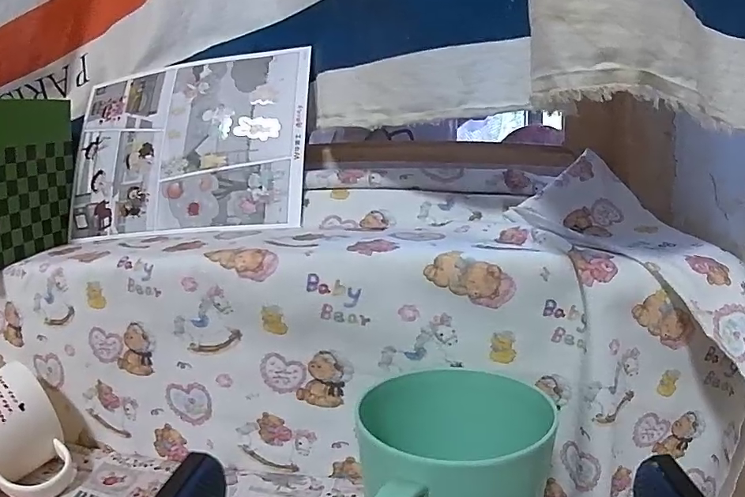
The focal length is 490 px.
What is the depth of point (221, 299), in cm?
26.4
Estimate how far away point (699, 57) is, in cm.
17.2
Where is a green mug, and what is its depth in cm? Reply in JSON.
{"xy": [458, 487], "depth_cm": 17.6}
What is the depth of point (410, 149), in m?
0.373
